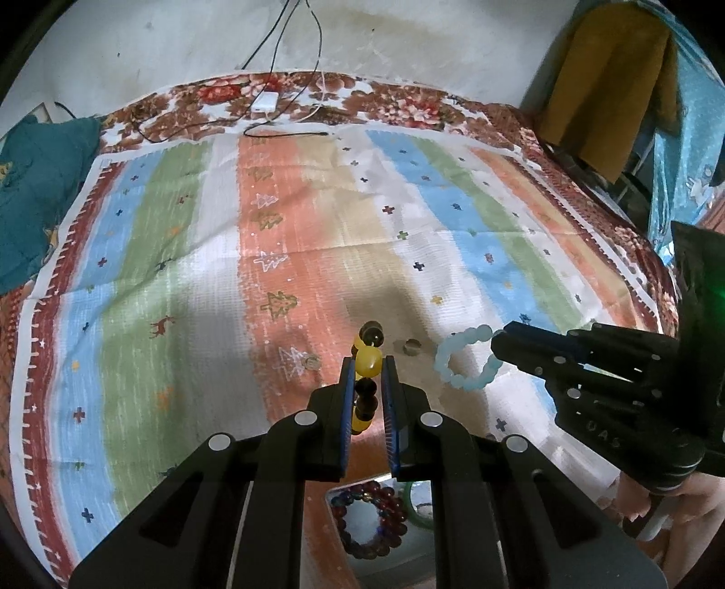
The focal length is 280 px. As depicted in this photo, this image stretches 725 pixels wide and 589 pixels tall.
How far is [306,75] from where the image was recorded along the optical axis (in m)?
0.678

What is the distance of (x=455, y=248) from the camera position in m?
0.412

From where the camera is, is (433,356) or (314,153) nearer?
(433,356)

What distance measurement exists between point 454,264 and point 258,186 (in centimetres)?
33.6

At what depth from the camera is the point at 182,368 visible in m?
0.228

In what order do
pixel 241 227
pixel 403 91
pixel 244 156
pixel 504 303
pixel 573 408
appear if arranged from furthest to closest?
pixel 403 91, pixel 244 156, pixel 504 303, pixel 241 227, pixel 573 408

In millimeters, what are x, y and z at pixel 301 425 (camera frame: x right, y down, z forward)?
(-20, 37, 75)

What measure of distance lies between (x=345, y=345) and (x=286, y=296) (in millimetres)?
87

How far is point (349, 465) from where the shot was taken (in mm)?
218

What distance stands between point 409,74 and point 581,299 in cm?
97.3

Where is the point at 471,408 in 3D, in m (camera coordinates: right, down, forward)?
(0.112, 0.117, 0.268)

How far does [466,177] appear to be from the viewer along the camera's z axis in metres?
0.596

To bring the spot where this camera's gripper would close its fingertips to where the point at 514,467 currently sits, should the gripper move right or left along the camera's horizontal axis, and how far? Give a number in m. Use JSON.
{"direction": "right", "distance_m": 0.038}

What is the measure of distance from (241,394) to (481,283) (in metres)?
0.342

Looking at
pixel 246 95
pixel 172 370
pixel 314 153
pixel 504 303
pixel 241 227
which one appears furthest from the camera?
pixel 246 95

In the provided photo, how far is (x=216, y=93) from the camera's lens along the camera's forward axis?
582mm

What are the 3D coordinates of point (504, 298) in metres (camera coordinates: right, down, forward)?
(0.203, -0.002, 0.379)

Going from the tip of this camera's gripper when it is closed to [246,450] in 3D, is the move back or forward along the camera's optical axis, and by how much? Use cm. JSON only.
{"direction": "back", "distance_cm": 6.4}

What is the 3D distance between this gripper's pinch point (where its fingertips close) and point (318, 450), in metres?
0.062

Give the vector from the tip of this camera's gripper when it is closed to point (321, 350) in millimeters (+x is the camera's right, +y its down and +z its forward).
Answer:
(-47, 17, 148)

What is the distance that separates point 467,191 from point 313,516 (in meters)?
0.610

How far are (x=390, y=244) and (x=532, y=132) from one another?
1083 mm

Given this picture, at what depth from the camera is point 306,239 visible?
1.187 feet

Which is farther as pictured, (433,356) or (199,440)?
(433,356)

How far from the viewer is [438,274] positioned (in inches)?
14.73

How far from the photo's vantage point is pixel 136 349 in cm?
22.1

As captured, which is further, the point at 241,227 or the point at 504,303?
the point at 504,303
